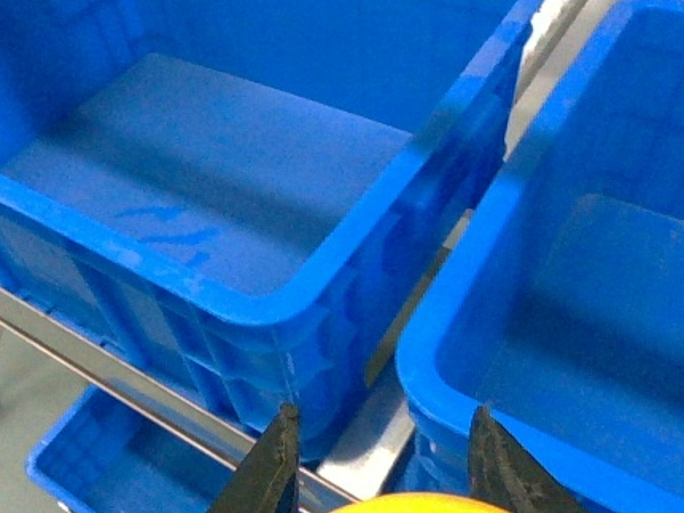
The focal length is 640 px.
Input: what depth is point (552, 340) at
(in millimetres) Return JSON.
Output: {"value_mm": 433}
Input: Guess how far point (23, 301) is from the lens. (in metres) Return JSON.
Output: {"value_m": 0.456}
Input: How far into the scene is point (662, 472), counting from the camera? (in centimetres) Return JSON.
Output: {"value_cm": 37.4}
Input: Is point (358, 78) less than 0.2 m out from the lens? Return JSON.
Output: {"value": false}
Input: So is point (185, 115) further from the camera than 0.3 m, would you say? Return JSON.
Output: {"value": true}
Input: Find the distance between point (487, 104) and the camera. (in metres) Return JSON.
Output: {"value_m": 0.392}
